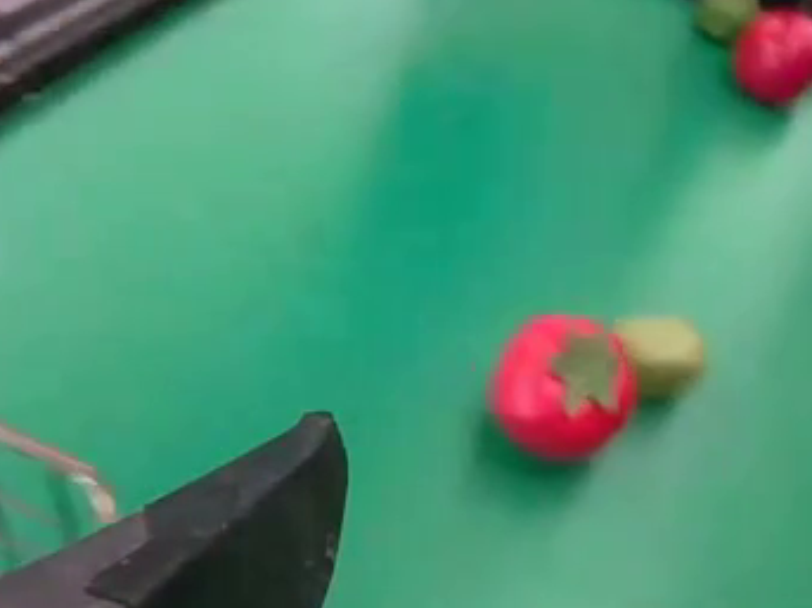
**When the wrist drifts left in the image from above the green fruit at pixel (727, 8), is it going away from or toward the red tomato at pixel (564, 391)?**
toward

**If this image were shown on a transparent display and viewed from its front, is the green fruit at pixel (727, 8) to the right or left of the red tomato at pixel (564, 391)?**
right

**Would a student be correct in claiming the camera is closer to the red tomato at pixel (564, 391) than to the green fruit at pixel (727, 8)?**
yes

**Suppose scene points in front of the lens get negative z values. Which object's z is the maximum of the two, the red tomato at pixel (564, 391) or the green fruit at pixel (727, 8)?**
the red tomato

